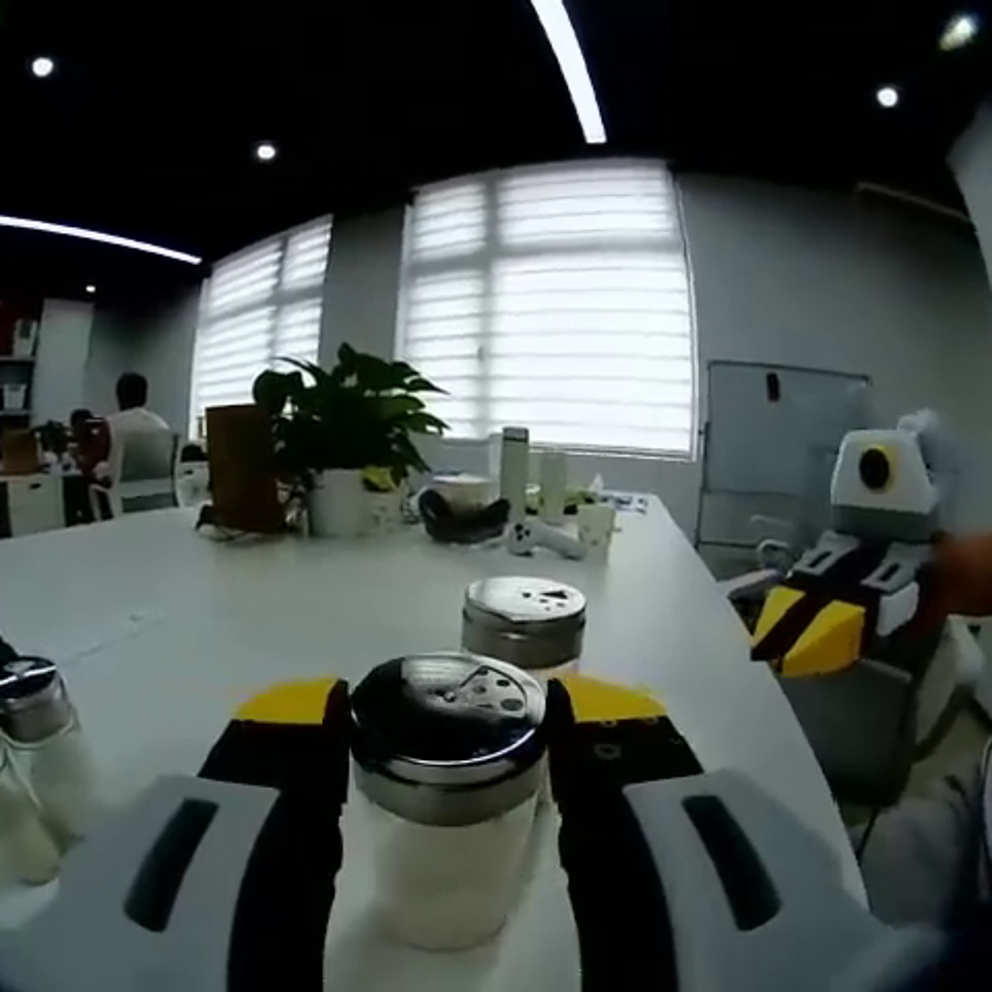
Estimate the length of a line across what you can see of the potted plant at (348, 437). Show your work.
True size ~ 30.2 cm
Edges: (275, 462), (428, 411)
Apparent size = sqrt((428 - 275)**2 + (462 - 411)**2) = 161 px
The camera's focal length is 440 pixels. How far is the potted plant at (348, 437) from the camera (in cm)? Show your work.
Depth = focal length * true size / apparent size = 440 * 30.2 / 161 = 82.5 cm
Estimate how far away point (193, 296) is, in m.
3.46
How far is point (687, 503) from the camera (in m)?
1.94
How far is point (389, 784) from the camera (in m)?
0.08
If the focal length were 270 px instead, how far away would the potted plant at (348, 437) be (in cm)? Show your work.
Depth = focal length * true size / apparent size = 270 * 30.2 / 161 = 50.6 cm
